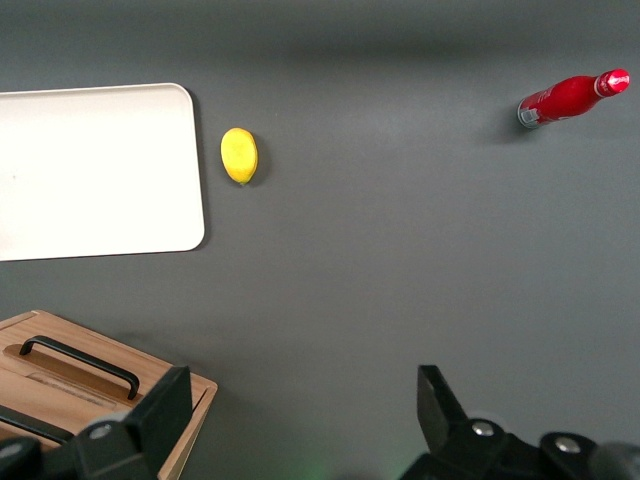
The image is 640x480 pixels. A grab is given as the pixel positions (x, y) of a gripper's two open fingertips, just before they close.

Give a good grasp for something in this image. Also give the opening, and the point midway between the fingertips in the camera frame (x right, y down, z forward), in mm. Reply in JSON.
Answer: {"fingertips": [[220, 159], [264, 156]], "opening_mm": 71, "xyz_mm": [-132, -132, 617]}

